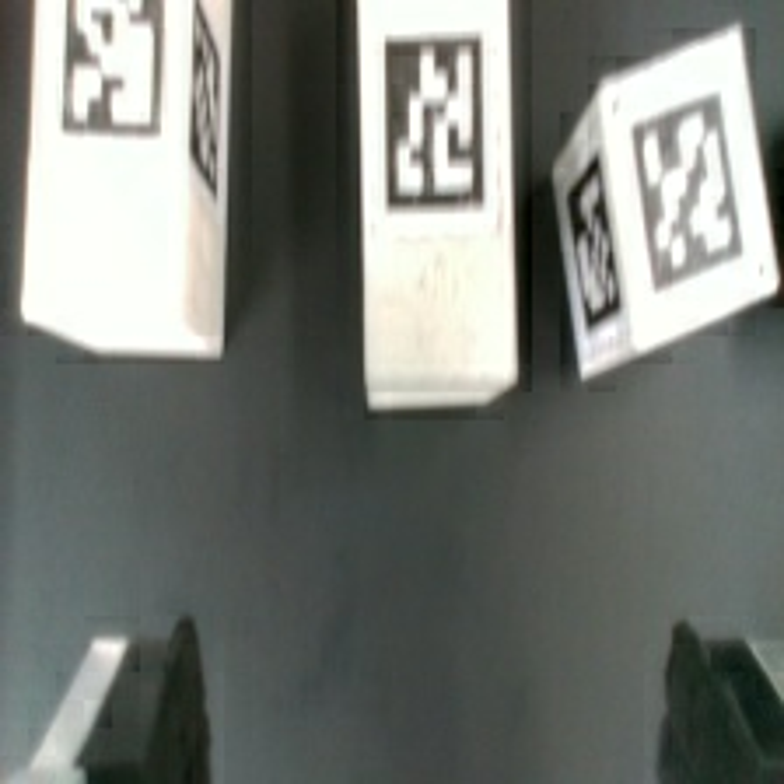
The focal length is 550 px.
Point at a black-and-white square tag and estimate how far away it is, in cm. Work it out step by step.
Location: (113, 47)
Edges: (64, 68), (159, 68)
Size in the image = 159 - 64 = 95 px
Actual size: about 1.7 cm
Distance from the camera = focal length * actual size / size in the image = 550 * 1.7 / 95 = 9.8 cm
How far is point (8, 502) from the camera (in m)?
0.135
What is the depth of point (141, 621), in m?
0.135
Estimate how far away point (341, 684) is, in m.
0.136
